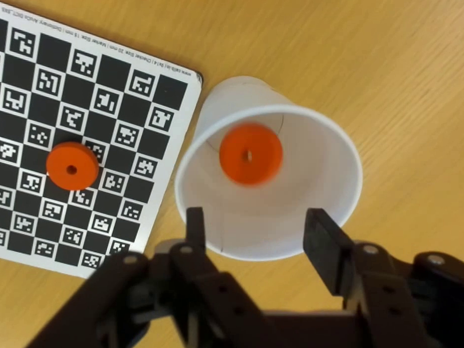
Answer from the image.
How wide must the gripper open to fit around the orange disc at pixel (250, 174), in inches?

1.5

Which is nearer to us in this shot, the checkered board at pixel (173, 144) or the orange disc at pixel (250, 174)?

orange disc

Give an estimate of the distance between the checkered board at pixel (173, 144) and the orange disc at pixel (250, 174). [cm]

7.1

